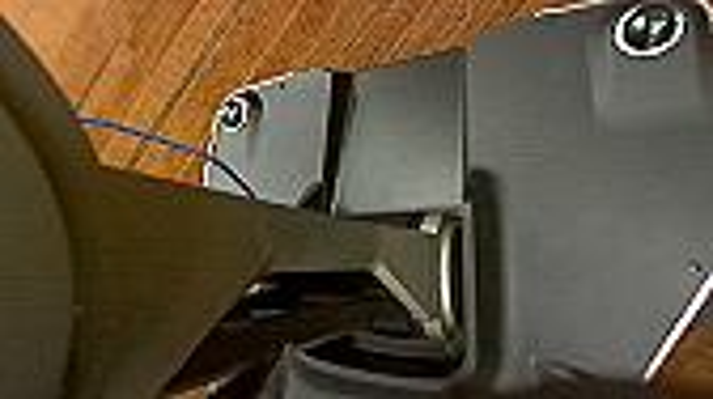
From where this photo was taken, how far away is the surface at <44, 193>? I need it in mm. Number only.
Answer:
95
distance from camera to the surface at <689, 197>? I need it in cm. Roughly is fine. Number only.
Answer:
34
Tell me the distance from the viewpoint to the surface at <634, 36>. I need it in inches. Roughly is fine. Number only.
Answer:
15
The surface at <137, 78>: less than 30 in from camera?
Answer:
no
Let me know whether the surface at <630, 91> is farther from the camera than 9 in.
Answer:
yes
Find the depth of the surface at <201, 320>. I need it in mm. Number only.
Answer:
140
